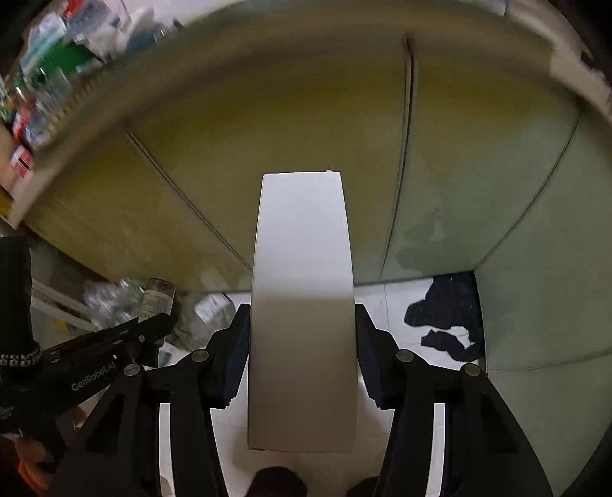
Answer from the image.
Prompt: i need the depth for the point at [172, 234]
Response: 0.393 meters

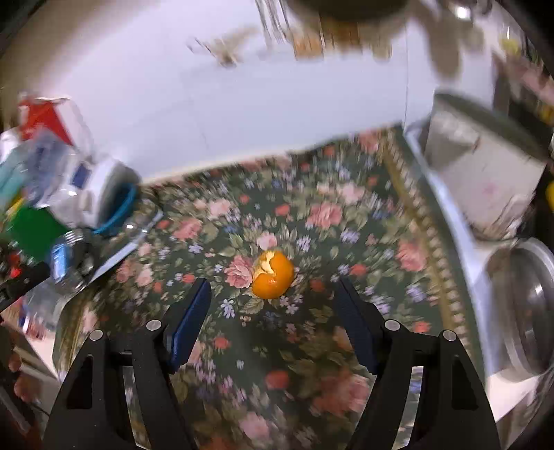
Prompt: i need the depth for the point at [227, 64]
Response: 0.292 meters

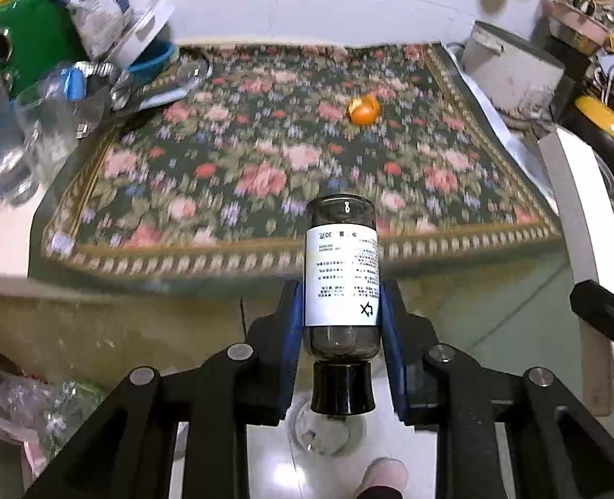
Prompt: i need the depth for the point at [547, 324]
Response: 0.609 meters

